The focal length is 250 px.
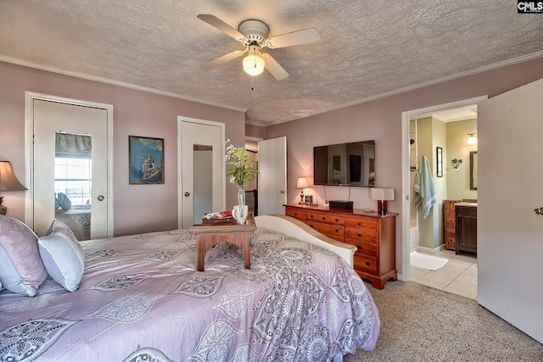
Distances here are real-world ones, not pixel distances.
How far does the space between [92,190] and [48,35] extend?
1.63 m

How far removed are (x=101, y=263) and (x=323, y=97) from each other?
3242mm

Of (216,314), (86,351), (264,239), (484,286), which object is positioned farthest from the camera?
(484,286)

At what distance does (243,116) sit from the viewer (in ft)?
14.2

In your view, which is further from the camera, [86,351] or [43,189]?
[43,189]

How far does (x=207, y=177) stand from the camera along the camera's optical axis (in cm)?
389

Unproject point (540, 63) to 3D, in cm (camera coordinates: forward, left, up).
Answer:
(235, -254, 111)

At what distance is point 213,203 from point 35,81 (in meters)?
2.49

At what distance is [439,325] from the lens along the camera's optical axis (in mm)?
2270

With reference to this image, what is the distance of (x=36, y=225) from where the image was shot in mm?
2672

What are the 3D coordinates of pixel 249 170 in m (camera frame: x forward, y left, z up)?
(1.84, 0.16, 0.08)

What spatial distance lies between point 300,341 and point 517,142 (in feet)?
8.30

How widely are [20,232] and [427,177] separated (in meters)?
5.14

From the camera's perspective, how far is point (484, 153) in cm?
256

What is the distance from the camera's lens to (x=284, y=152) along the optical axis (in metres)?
4.95

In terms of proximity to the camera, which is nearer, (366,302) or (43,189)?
(366,302)

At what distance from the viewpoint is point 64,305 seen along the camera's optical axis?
109 cm

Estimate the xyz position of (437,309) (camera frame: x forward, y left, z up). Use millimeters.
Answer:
(2543, -1696, -1319)

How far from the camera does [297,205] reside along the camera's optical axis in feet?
14.0

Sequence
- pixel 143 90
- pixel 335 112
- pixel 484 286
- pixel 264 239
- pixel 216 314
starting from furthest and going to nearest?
1. pixel 335 112
2. pixel 143 90
3. pixel 484 286
4. pixel 264 239
5. pixel 216 314

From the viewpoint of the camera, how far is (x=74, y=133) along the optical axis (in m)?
2.88

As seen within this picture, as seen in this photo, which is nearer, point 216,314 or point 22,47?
point 216,314

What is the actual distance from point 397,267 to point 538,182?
1787 millimetres
